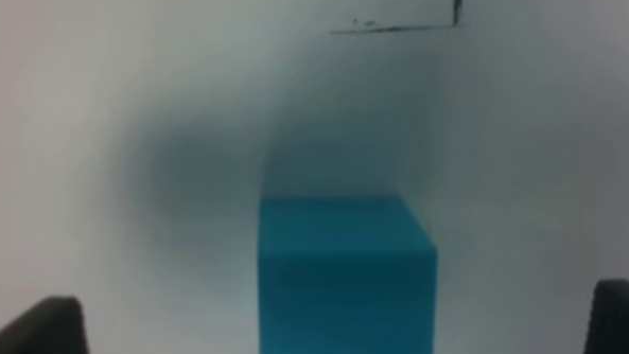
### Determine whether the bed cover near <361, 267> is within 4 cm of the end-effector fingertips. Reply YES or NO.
This photo doesn't show any bed cover.

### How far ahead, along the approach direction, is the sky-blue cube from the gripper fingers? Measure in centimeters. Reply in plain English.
For the fingertips to be even with the sky-blue cube, the arm must advance 1.9 cm.

